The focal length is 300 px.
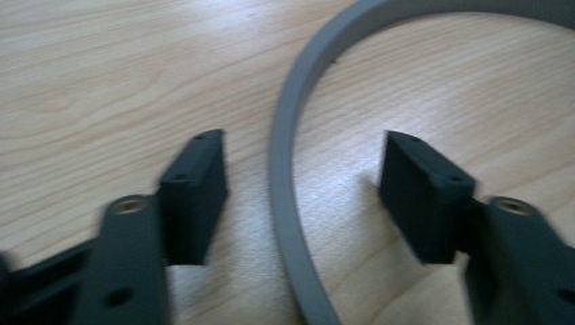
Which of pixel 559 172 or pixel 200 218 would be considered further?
pixel 559 172

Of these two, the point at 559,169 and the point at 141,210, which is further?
the point at 559,169

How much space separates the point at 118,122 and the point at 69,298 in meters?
0.077

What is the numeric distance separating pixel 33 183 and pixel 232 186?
0.238 ft

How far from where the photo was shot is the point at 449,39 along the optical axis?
0.144 meters

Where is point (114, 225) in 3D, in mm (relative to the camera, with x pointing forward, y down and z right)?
(62, 13, -37)

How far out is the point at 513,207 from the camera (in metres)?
0.067

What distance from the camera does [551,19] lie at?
15.1cm

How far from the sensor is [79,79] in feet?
0.419

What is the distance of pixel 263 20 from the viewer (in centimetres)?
14.7

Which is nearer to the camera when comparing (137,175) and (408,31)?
(137,175)

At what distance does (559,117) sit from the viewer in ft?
0.411

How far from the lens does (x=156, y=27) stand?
143 mm

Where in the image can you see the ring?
[289,190]

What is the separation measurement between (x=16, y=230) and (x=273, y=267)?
8.8cm

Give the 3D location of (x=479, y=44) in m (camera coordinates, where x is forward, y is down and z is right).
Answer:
(0.143, -0.058, 0.094)

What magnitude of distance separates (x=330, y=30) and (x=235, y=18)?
0.172 feet

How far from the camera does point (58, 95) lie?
0.405ft
